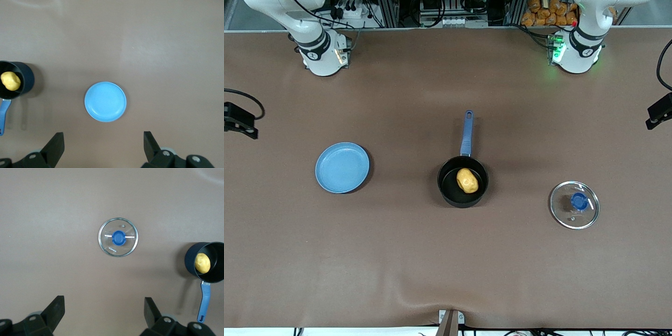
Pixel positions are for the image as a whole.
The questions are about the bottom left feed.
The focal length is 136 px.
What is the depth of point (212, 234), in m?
0.61
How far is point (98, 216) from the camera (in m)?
0.59
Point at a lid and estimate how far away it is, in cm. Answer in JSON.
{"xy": [118, 237], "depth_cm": 54.5}
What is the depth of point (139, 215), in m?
0.59
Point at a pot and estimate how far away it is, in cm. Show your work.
Position in the image: (192, 259)
Endpoints: (204, 242), (204, 321)
Apparent size = 321 - 242 = 79 px
Real size ≈ 33.3 cm
Distance from the camera = focal length × real size / apparent size = 136 × 33.3 / 79 = 57.3 cm
